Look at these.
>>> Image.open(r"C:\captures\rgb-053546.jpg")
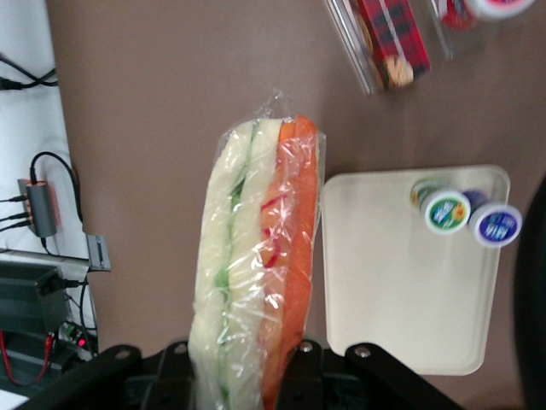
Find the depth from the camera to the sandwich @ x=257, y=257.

Approximately 10.6 cm

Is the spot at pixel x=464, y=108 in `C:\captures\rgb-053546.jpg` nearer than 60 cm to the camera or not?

Yep

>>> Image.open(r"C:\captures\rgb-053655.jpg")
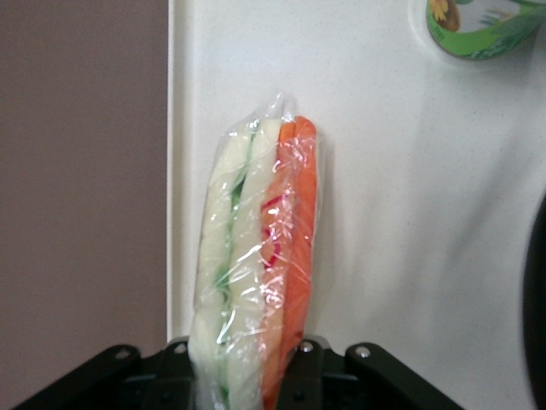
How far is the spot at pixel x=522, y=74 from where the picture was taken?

Approximately 15.7 cm

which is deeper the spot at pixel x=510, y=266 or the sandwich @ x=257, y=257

The spot at pixel x=510, y=266

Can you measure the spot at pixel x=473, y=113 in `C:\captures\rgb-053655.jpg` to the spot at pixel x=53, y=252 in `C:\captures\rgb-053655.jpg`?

Approximately 28.0 cm

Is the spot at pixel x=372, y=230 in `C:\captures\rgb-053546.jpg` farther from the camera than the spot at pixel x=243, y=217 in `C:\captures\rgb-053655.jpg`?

Yep

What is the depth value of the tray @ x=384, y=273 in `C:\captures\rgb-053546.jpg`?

Approximately 53.8 cm

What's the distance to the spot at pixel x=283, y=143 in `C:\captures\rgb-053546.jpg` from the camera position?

Approximately 12.7 cm

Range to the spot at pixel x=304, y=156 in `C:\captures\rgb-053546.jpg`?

Approximately 12.5 cm

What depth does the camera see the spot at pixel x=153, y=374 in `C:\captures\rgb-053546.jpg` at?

Approximately 9.7 cm

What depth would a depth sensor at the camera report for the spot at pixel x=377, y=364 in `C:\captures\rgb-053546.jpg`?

Approximately 9.8 cm

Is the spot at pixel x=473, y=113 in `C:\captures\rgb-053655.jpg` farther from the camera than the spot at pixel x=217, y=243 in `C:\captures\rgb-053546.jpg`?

Yep

